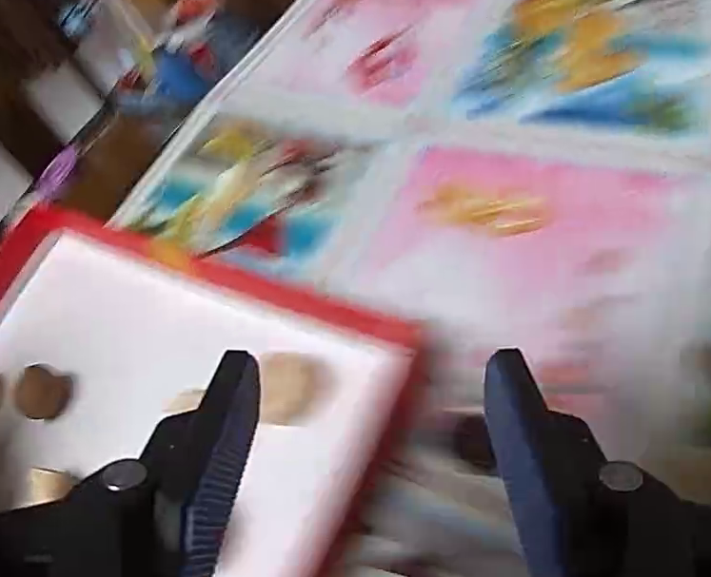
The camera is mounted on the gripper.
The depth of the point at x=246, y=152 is 302 millimetres.
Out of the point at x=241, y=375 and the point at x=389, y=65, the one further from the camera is the point at x=389, y=65.
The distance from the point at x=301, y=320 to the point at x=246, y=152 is 126 millimetres.
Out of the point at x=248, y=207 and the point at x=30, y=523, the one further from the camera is the point at x=248, y=207.
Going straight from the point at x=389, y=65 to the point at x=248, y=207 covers 112 millimetres.
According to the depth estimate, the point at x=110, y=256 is 283 millimetres from the camera.
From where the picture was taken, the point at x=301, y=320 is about 216 millimetres away.
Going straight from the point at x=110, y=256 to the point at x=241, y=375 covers 205 millimetres.
